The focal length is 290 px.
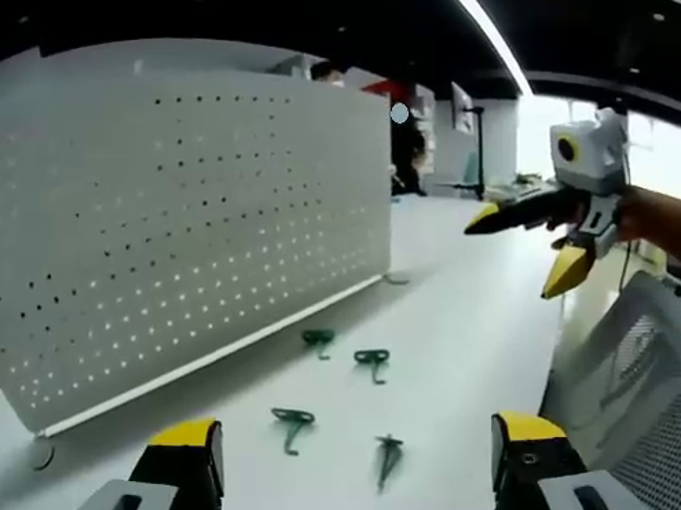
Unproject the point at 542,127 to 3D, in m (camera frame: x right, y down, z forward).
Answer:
(3.600, -2.451, 4.011)

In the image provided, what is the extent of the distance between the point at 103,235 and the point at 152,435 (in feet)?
0.715

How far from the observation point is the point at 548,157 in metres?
4.027

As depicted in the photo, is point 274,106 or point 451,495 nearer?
point 451,495

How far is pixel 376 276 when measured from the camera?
0.596 metres

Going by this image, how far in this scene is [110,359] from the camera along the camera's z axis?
248 mm

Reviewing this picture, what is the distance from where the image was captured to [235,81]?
12.03 inches

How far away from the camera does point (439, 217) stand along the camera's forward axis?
1.238 m

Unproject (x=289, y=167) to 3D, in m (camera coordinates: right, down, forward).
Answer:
(-0.072, -0.125, 0.396)

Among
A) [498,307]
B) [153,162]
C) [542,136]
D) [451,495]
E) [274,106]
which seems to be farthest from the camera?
[542,136]

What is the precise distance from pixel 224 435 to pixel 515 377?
1.101ft

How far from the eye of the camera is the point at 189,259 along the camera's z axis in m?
0.316

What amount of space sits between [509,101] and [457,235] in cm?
534.3

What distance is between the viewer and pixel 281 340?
40.1 centimetres

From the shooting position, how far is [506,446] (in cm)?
7.1

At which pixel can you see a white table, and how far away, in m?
[458,347], 0.358 m

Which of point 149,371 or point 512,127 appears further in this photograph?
point 512,127

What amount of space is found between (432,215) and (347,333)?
1022 millimetres
